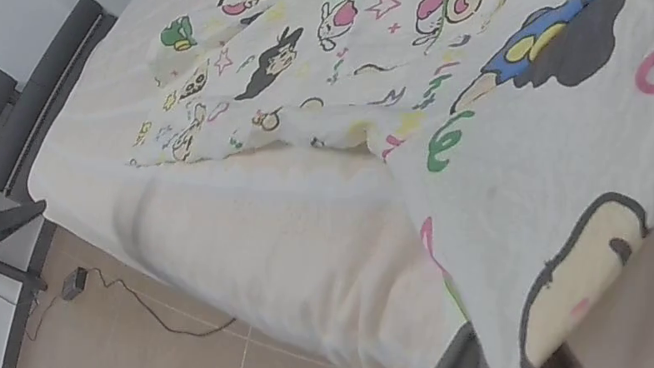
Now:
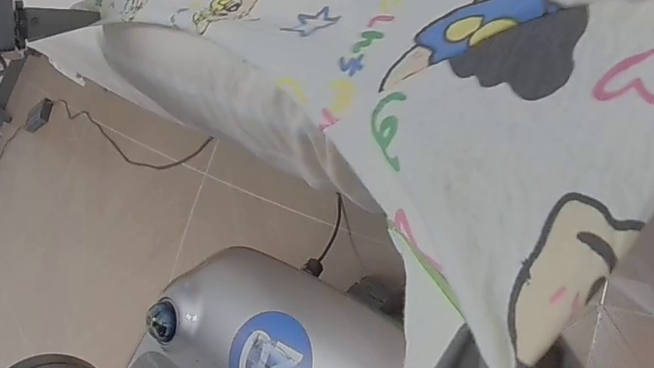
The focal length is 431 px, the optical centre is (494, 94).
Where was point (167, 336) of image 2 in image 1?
out of view
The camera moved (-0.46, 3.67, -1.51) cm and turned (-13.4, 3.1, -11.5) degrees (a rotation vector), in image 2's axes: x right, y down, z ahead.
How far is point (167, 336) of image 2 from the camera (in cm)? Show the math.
In image 1: out of view, so can't triangulate
Depth ≈ 34.5 cm
